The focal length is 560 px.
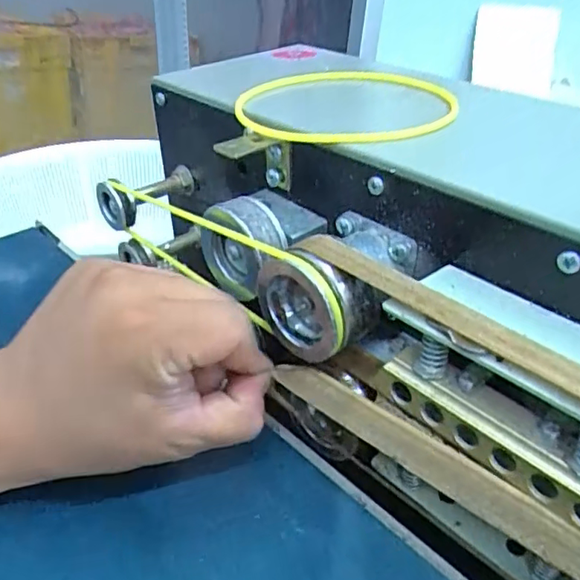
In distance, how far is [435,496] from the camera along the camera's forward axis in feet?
0.795

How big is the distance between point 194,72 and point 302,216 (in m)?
0.162

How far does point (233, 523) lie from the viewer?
239mm

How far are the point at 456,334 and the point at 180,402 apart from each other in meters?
0.112

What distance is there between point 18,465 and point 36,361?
0.132 ft

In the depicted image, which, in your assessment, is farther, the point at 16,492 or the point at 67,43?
the point at 67,43

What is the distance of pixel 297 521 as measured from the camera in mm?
238

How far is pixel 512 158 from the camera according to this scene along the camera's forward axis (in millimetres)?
344

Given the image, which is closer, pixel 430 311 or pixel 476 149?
pixel 430 311

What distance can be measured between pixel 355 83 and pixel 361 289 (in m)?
0.163

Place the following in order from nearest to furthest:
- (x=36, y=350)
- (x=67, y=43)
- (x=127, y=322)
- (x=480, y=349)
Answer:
(x=480, y=349)
(x=127, y=322)
(x=36, y=350)
(x=67, y=43)

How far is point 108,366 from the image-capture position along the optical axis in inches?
8.10

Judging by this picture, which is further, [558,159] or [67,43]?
[67,43]

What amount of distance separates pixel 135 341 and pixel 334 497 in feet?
0.360

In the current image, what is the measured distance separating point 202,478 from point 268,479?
1.15 inches

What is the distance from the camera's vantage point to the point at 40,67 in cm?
168.0

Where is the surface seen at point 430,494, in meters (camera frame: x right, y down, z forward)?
(0.061, 0.088, 0.244)

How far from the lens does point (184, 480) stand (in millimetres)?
251

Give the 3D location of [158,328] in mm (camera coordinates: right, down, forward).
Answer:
(-49, 14, 211)

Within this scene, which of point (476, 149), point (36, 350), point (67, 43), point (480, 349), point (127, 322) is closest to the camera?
point (480, 349)

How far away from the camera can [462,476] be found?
201 millimetres

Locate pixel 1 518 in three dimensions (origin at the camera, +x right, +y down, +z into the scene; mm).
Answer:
(-121, 96, 237)

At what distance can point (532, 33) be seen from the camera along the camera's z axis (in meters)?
0.812
